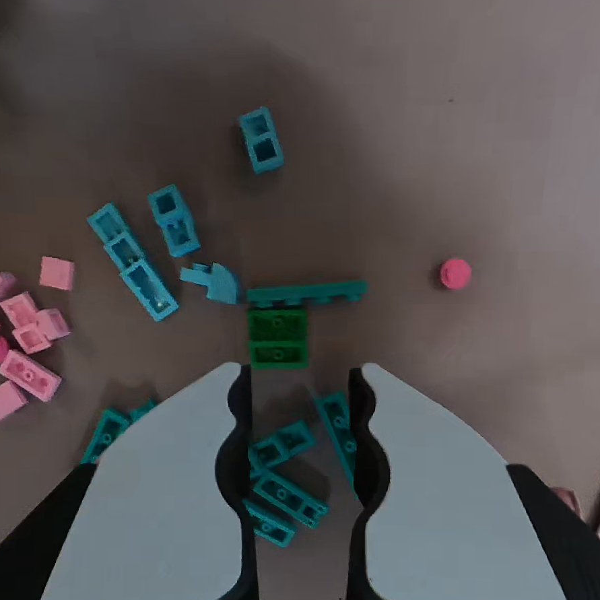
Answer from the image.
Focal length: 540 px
Q: I want the one farther from the camera, the spot at <387, 399> or the spot at <102, 89>.
A: the spot at <102, 89>
Q: Quick check: how far is the spot at <582, 161> from the spot at <102, 89>?
A: 5.0 inches
Q: Distance of the spot at <582, 161> from the lens?
A: 5.9 inches
